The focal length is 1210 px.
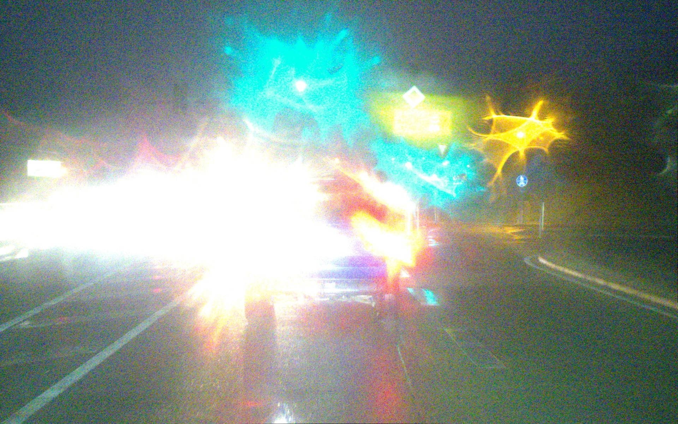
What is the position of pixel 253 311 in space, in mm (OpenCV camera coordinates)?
(-891, 1100, 12924)

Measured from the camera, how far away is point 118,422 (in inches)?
311

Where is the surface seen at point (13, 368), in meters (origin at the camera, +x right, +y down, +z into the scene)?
(-2.77, 1.37, 10.37)

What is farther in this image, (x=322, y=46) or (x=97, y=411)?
(x=322, y=46)

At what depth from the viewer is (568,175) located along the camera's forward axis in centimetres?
6269

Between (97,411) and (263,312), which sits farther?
(263,312)

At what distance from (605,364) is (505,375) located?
113 centimetres

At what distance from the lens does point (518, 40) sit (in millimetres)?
43166

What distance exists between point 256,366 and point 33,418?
2625 millimetres

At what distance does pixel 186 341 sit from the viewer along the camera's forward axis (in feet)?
40.9

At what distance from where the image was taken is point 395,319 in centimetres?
1299

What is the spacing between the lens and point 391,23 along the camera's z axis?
1715 inches

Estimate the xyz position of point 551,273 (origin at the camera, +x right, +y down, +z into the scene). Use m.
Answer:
(4.21, 1.29, 23.81)

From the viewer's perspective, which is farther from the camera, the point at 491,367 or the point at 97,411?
the point at 491,367

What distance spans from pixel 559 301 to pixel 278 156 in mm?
6484

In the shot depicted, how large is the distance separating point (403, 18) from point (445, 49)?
1.89m

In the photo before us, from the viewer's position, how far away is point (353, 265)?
13.0 meters

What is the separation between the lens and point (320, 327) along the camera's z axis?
1301 cm

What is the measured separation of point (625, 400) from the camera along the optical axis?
359 inches

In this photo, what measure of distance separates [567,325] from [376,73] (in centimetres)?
3018

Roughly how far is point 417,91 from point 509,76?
130 inches

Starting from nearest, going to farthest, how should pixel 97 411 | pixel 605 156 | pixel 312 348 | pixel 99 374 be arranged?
pixel 97 411 < pixel 99 374 < pixel 312 348 < pixel 605 156

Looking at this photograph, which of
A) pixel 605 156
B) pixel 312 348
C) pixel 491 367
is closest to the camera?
pixel 491 367
